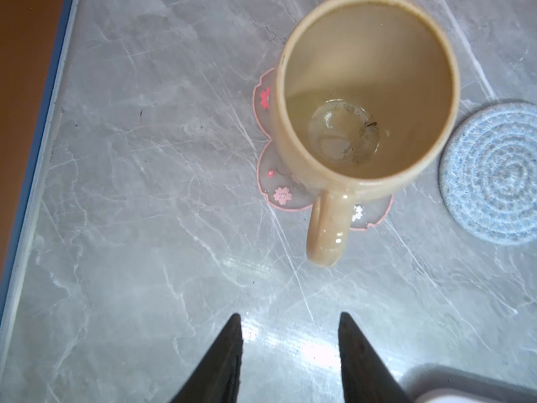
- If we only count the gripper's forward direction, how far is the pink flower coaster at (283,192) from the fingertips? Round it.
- Roughly 12 centimetres ahead of the tips.
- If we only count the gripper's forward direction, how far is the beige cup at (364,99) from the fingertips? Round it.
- Roughly 13 centimetres ahead of the tips.
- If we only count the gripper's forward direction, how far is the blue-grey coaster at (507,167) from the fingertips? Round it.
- Roughly 11 centimetres ahead of the tips.
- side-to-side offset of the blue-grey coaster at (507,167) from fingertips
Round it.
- 18 centimetres right, more or less.
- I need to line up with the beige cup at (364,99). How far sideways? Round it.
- Estimate: 6 centimetres right.
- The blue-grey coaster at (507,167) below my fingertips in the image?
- No.
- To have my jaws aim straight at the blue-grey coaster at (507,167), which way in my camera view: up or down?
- Up in the wrist-cam view.
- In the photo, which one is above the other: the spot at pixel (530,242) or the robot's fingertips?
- In the photo, the spot at pixel (530,242) is above the robot's fingertips.
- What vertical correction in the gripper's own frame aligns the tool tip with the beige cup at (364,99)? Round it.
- The gripper should go 7 centimetres up.
